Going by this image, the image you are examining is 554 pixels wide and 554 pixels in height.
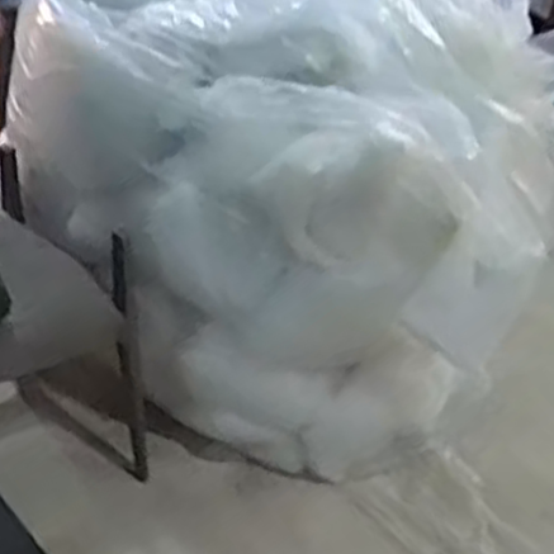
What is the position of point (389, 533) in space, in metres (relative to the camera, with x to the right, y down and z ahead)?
(0.218, 0.497, 1.914)

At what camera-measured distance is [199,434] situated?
6.531ft

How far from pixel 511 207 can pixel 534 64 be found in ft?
0.789

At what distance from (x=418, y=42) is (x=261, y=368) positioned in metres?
0.627

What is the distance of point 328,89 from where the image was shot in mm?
1533

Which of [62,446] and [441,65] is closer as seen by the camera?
[441,65]

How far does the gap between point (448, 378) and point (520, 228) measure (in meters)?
0.369

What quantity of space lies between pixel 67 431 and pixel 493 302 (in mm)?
856

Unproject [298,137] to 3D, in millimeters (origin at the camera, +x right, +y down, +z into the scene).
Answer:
(29, -211, 1572)

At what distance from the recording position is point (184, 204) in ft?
5.431

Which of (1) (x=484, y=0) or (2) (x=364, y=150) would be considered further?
(1) (x=484, y=0)

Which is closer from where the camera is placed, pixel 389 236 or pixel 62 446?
pixel 389 236

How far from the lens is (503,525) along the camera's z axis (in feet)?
6.560

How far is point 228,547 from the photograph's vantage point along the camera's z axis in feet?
5.951

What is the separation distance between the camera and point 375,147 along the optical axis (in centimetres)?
155.0

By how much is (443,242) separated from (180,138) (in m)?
0.462

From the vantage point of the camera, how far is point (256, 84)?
5.098ft

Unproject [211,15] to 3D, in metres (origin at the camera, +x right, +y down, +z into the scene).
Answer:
(-0.109, -0.411, 1.627)

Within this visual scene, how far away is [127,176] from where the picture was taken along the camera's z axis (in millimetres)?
1666

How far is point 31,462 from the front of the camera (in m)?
1.889

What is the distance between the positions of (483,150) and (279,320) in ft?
1.445
